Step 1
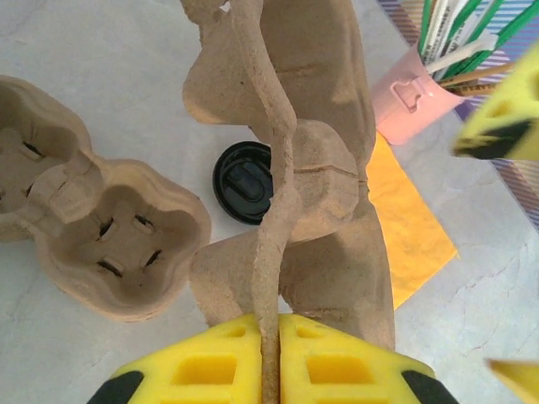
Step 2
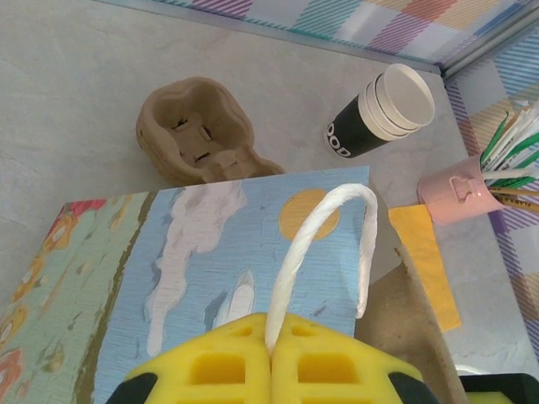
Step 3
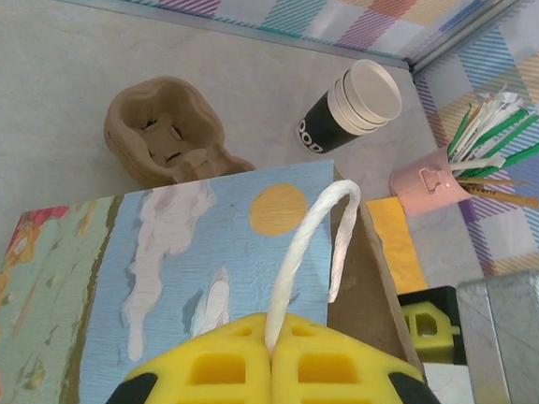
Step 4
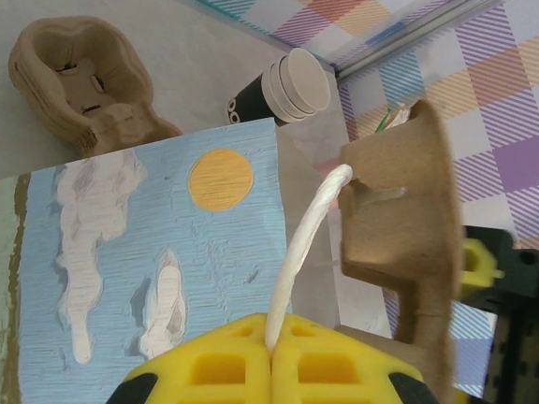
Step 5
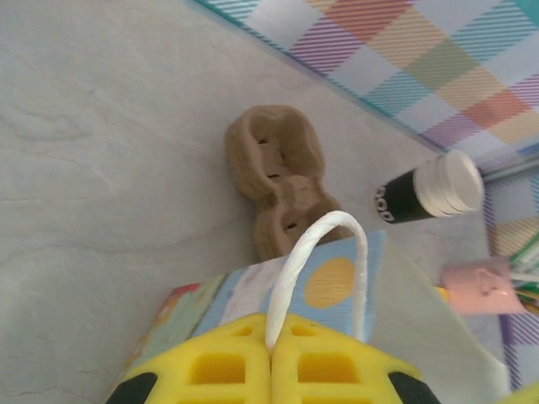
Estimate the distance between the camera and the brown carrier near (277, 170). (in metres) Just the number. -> 0.448
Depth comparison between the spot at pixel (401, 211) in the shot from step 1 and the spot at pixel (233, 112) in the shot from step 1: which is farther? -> spot at pixel (401, 211) in the shot from step 1
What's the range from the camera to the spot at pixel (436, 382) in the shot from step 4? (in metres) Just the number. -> 0.142
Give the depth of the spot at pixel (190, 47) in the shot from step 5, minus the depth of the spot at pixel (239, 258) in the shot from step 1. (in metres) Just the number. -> 0.358
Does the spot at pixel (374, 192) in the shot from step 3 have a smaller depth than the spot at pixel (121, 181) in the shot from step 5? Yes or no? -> No
